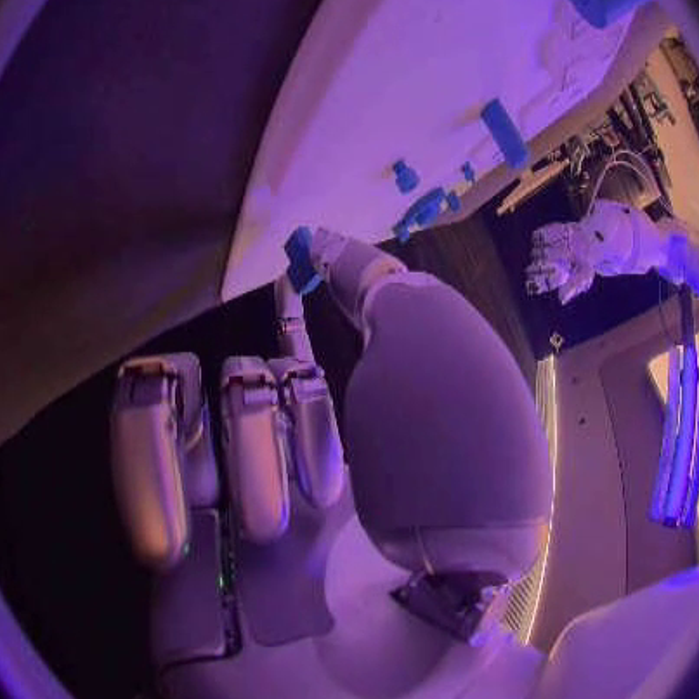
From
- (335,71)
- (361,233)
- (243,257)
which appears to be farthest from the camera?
(361,233)

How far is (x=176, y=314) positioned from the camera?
0.480 ft

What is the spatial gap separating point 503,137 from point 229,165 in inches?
5.99

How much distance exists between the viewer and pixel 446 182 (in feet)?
0.795

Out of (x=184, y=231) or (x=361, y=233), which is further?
(x=361, y=233)

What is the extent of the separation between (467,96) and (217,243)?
0.154m

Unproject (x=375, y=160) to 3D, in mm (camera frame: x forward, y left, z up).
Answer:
(105, -14, 79)

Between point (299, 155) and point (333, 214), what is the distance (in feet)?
0.287

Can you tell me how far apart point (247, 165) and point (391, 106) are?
6.5 centimetres

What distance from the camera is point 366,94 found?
2.45 inches

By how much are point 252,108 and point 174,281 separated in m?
0.097

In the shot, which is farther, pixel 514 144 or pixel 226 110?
pixel 514 144

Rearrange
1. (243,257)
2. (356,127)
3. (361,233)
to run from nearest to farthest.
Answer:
(356,127), (243,257), (361,233)

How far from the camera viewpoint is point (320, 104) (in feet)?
0.192

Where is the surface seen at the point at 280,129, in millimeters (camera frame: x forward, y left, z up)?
(70, 26, 67)

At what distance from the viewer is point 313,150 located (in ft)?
0.249

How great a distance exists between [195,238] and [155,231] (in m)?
0.025

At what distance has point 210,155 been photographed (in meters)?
0.067

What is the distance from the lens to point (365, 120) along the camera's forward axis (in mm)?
74

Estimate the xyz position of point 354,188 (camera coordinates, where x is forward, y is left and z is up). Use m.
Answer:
(0.120, -0.003, 0.073)

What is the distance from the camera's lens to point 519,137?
0.093 metres

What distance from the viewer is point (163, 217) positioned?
7.5 cm

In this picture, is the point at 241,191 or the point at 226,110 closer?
the point at 226,110
